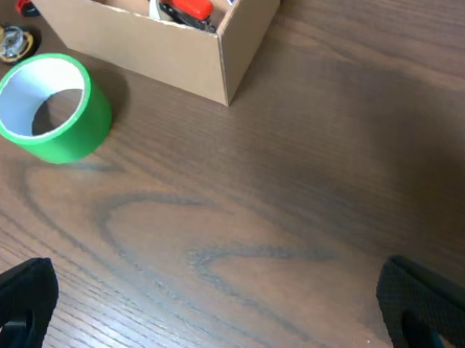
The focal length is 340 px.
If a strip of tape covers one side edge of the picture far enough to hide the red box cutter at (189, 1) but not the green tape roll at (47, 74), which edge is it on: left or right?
Right
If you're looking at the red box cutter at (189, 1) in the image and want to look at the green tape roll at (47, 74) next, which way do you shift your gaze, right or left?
Left
